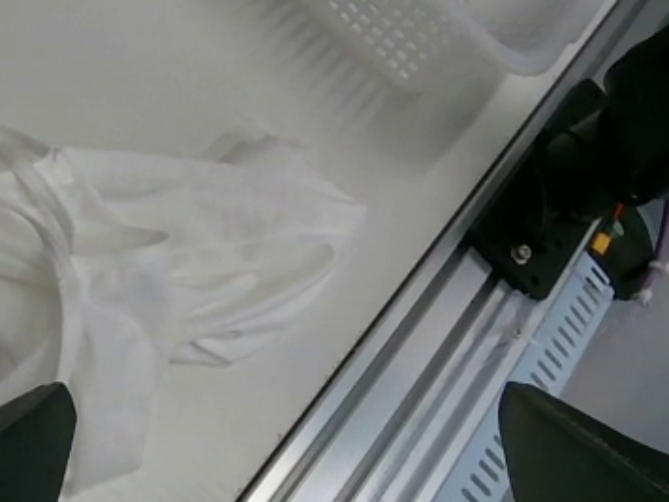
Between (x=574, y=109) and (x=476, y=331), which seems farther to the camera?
(x=574, y=109)

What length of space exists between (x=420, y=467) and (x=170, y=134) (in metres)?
0.239

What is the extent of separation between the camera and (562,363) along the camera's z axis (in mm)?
504

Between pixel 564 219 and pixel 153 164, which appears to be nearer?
pixel 153 164

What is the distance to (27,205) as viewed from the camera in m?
0.321

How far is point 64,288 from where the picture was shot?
30.5 cm

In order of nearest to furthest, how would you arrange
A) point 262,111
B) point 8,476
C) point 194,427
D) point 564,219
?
1. point 8,476
2. point 194,427
3. point 262,111
4. point 564,219

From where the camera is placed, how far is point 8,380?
0.311 m

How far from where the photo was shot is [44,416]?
0.129m

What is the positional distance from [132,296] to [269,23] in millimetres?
228

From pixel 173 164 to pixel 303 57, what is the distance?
0.137 metres

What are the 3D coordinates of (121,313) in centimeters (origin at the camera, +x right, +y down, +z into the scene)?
(-9.6, 2.8, 32.4)

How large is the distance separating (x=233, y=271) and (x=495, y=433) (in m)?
0.195

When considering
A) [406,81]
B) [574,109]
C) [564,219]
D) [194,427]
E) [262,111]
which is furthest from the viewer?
[574,109]

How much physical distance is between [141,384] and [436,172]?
25.9 cm

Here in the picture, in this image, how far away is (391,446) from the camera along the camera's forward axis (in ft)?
1.378

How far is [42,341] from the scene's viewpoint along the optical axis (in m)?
0.321

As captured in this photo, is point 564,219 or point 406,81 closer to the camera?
point 406,81

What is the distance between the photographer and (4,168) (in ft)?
1.070

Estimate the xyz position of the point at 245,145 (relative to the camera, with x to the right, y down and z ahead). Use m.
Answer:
(-0.052, -0.060, 0.431)

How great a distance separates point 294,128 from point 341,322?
0.405 feet

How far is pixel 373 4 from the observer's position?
0.447 meters

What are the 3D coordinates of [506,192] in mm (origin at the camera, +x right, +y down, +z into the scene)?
(117, -39, 515)
